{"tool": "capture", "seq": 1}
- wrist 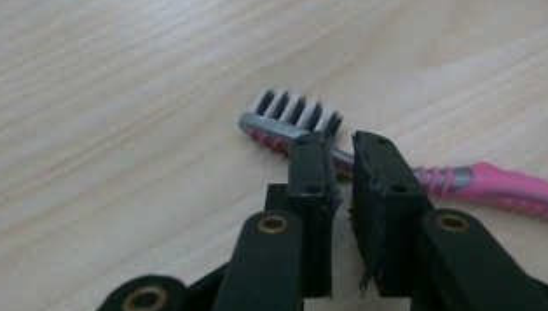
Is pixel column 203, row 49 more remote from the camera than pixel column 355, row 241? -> yes
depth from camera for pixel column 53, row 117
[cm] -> 14.6 centimeters
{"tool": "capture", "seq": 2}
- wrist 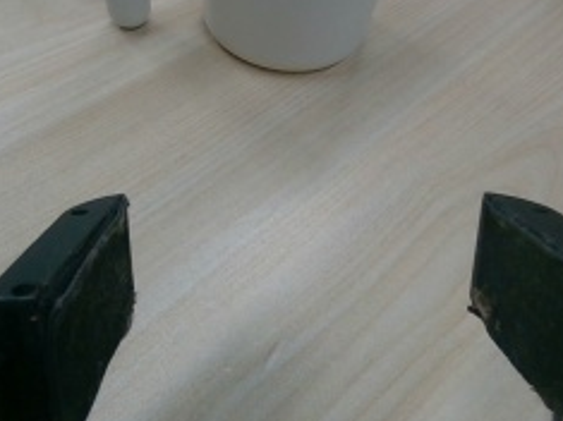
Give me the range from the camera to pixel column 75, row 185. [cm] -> 16.6 centimeters
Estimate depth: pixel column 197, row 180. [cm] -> 17.3 centimeters
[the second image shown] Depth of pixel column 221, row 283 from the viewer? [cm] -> 15.3 centimeters
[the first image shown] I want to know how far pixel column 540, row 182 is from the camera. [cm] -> 9.6 centimeters
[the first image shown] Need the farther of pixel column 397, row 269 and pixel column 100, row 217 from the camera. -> pixel column 100, row 217
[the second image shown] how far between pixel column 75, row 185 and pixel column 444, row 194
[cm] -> 12.5 centimeters
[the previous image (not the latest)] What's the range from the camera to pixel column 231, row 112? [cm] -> 13.4 centimeters
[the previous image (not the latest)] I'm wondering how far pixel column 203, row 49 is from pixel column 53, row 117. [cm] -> 6.0 centimeters
